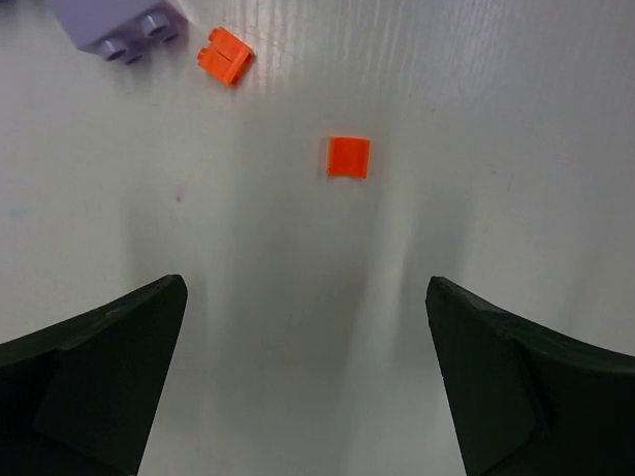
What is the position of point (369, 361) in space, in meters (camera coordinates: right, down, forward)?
(0.026, 0.062, 0.202)

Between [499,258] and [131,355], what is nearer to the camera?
[131,355]

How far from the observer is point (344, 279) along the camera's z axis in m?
0.188

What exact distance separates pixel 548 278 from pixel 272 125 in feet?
0.494

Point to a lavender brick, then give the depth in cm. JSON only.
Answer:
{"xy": [116, 12], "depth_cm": 12.2}

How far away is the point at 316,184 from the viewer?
173 millimetres

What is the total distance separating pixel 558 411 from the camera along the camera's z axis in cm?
6.7

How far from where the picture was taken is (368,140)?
16.8cm

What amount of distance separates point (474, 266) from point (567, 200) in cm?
5.2

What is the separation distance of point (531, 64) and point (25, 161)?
210 millimetres

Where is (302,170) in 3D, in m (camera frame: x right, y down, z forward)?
(-0.007, -0.028, 0.171)

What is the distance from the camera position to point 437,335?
13.9 cm

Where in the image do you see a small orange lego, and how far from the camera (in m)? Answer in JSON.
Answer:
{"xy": [347, 157], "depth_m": 0.168}

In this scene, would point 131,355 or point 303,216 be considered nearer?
point 131,355

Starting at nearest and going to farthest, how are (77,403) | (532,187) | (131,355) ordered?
(77,403)
(131,355)
(532,187)

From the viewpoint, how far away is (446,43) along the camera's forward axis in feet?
0.524

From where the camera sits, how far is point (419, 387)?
0.210m

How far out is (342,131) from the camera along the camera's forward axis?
167mm

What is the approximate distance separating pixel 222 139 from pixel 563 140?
0.483 feet
